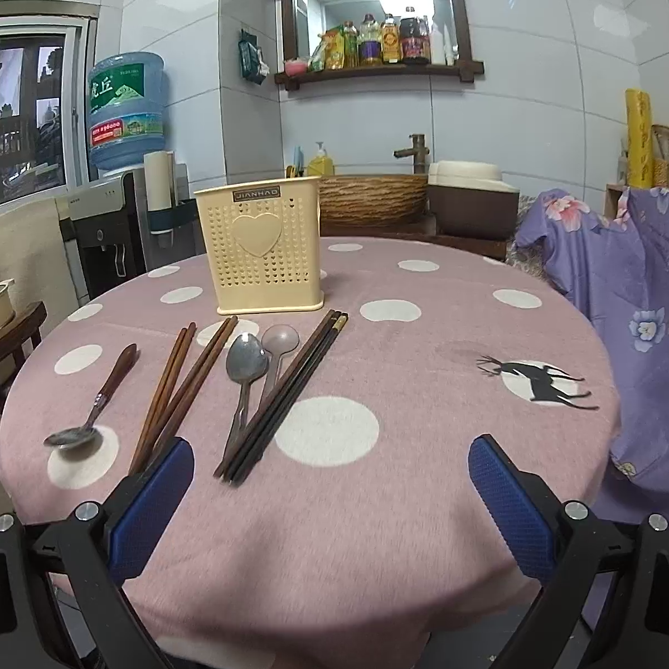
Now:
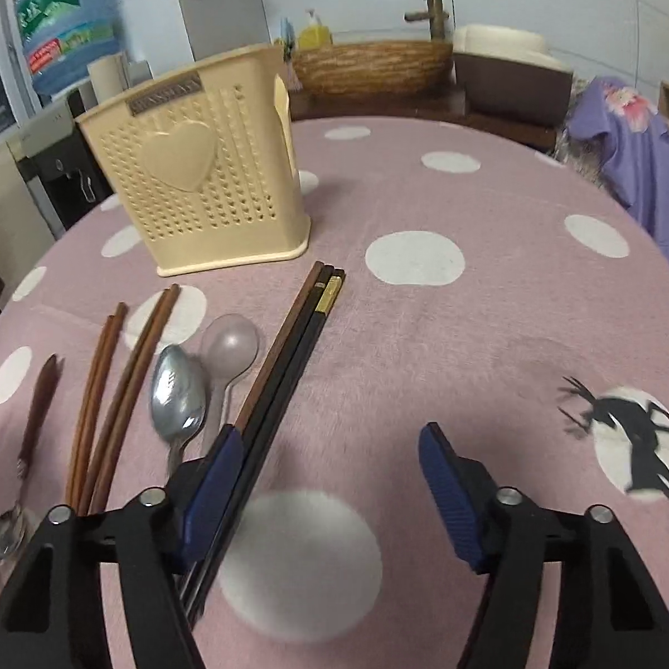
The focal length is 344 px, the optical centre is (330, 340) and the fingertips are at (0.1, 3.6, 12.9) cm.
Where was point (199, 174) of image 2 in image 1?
[267, 247]
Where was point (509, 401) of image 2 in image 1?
[445, 363]
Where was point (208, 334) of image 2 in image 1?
[267, 333]
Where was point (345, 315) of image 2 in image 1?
[349, 332]
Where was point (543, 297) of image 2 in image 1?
[470, 326]
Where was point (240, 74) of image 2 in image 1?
[303, 191]
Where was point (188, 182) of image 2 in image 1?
[259, 250]
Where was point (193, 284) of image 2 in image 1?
[246, 318]
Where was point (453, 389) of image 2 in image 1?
[412, 359]
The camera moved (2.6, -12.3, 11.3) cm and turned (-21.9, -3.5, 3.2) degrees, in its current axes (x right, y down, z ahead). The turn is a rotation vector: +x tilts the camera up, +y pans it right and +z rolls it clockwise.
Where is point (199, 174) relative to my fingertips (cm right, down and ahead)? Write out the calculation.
Match in image 1: (267, 247)
Lens distortion: too large to triangulate
Estimated depth ≈ 19.3 cm
Right of the camera ≈ -8.5 cm
Down from the camera ≈ -10.8 cm
Offset = (right, down, depth) - fingertips = (-8.5, -10.8, 19.3) - (0.1, 3.6, 12.9) = (-8.6, -14.4, 6.4) cm
Would closing now pinch that exact spot? no
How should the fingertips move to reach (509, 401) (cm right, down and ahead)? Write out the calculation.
Match in image 1: (445, 363)
Lens distortion: large, but it has little effect on this depth
Corrected for the turn = (445, 363) rotated by (21.9, 3.5, -3.2) degrees = (473, 219)
Parallax in y = 219 - 401 = -182 px
Pixels from centre = 219 - 340 = -121 px
Depth = (focal length × move down - pixels from centre × move ahead) / parallax = (344 × (-12.3) - (-121) × 11.3) / (-182) = (-4231.2 - (-1367.3)) / (-182) = -2863.9 / (-182) = 15.7 cm
Right of the camera ≈ 9.2 cm
Down from the camera ≈ 3.1 cm
Offset = (right, down, depth) - fingertips = (9.2, 3.1, 15.7) - (0.1, 3.6, 12.9) = (9.1, -0.5, 2.8) cm
Would closing now pinch that exact spot? no
